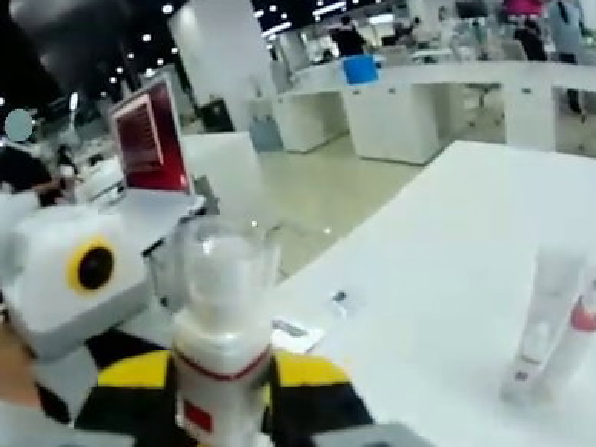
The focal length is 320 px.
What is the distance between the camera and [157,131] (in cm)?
56.1

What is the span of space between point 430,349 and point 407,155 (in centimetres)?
258.4

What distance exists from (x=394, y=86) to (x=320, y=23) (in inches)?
134.64

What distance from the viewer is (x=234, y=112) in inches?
171.40

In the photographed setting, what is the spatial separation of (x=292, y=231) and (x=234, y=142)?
2.498 ft

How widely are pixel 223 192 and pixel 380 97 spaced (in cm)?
162.4

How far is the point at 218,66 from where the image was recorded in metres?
4.036

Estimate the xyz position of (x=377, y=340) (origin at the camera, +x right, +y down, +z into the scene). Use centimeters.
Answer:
(12.1, 16.6, 43.7)

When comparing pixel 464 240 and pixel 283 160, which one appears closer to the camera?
pixel 464 240

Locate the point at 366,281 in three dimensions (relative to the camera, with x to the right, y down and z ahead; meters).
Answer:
(0.123, 0.102, 0.556)

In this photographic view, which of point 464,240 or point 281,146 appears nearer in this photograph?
point 464,240

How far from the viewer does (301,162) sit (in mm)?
3578

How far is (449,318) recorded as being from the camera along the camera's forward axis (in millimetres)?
428

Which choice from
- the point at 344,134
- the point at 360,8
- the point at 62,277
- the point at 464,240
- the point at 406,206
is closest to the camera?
the point at 62,277

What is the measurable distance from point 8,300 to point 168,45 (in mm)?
5808

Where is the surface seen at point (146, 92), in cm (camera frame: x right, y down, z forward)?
(-28.5, -25.8, 53.9)

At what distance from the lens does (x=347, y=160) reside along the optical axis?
3.268 m

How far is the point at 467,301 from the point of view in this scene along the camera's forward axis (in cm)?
44.2

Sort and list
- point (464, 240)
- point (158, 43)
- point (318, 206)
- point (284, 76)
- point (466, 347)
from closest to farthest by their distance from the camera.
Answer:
point (466, 347) < point (464, 240) < point (318, 206) < point (284, 76) < point (158, 43)

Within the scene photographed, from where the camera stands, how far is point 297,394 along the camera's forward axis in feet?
0.275

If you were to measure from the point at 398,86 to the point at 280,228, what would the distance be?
1.511 m

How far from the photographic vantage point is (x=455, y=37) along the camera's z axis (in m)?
4.108

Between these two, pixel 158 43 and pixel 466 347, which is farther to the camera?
pixel 158 43
